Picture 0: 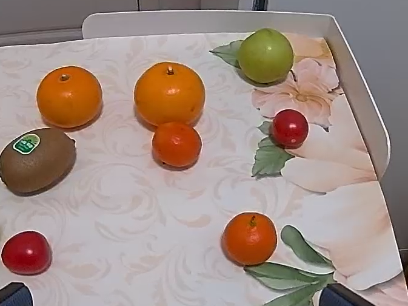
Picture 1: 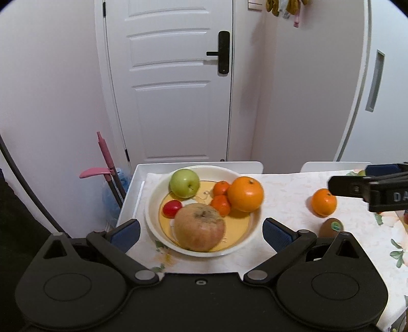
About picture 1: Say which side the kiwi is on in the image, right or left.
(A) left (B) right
B
